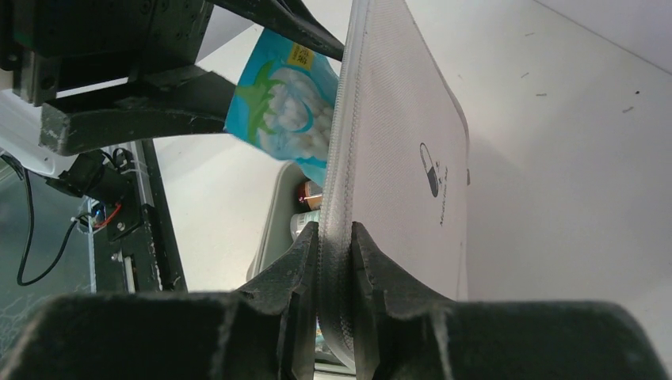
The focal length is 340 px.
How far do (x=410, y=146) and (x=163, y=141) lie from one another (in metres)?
0.631

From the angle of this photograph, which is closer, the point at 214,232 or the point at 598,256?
the point at 598,256

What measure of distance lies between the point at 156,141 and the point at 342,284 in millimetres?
701

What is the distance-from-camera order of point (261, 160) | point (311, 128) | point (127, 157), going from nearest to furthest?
point (311, 128), point (261, 160), point (127, 157)

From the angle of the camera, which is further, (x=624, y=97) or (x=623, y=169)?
(x=624, y=97)

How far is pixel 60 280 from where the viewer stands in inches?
23.42

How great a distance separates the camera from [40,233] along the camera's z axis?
67.0cm

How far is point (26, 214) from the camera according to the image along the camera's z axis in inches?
28.15

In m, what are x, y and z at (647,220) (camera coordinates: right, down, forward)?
(0.329, 0.032, 0.360)

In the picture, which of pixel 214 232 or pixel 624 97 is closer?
pixel 624 97

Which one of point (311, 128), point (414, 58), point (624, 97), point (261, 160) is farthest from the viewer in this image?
point (261, 160)

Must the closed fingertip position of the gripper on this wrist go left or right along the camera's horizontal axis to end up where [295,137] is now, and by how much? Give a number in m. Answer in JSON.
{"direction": "left", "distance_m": 0.019}

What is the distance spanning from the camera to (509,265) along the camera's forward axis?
37.9 cm

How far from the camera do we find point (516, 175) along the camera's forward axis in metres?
0.426

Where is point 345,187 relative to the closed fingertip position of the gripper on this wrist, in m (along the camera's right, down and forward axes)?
(0.004, -0.018, -0.021)

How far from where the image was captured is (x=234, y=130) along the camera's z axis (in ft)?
0.520

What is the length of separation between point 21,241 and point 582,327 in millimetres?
934

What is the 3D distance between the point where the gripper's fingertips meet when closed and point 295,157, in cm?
4.4

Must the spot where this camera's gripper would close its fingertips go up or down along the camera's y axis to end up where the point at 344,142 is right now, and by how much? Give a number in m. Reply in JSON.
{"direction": "up", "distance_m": 0.036}

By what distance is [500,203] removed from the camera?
1.365ft

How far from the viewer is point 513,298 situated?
0.362 m

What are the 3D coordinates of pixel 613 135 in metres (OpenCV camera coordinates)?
(0.333, -0.066, 0.409)

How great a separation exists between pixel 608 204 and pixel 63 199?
92.7 cm

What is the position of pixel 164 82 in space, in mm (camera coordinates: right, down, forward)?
(-85, -53, 165)

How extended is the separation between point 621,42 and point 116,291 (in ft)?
2.715

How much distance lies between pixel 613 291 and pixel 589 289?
0.067 feet

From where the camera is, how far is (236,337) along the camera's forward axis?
35mm
